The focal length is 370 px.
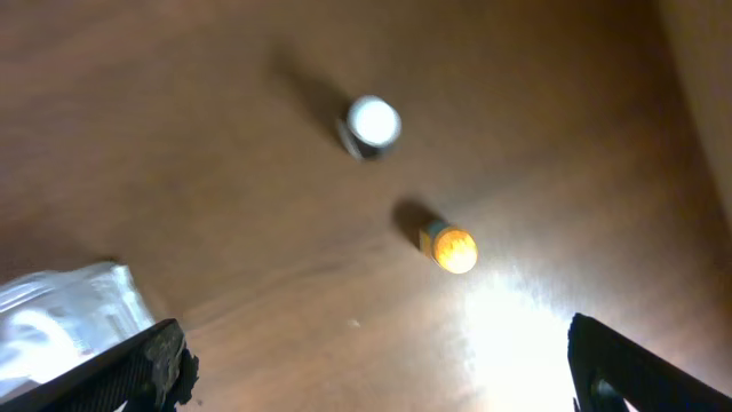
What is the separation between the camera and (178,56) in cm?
34.6

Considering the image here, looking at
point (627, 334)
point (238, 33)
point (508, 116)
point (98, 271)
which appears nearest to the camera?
point (98, 271)

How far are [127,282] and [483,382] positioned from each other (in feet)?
1.25

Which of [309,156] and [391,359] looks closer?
[309,156]

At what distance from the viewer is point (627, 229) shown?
41.2 centimetres

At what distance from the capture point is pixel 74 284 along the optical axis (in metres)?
0.28

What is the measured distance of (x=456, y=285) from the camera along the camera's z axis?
0.40 meters

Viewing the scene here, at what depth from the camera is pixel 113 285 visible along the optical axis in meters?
0.32

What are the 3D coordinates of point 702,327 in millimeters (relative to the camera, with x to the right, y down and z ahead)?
(401, 145, 433)

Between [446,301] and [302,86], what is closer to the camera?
[302,86]

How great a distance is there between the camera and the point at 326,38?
0.36 meters

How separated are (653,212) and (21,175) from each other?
2.128 ft

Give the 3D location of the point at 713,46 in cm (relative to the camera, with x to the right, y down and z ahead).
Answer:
(35.9, -16.2, 37.8)

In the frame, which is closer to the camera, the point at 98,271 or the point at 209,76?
the point at 98,271

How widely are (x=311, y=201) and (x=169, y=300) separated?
17.0 cm

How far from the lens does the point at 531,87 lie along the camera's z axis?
38.6 centimetres

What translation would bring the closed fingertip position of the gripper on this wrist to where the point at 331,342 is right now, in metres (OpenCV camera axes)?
(-0.033, 0.109, 0.291)

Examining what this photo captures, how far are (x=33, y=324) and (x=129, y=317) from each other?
7.4cm

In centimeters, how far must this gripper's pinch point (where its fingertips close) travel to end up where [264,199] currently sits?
29.1

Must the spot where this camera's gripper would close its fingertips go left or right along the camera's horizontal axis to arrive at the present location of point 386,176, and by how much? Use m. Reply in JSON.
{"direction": "right", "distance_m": 0.024}

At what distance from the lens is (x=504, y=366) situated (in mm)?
410

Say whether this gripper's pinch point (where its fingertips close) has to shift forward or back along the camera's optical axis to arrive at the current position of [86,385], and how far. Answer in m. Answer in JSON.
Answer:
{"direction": "back", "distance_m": 0.032}

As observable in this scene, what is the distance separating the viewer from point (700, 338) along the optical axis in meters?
0.43

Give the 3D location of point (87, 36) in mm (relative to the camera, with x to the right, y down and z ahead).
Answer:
(-252, -154, 336)

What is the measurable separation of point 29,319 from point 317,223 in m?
0.23

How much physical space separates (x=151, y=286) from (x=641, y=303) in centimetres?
53.1

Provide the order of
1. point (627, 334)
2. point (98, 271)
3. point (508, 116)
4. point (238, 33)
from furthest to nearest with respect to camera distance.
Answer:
point (627, 334), point (508, 116), point (238, 33), point (98, 271)
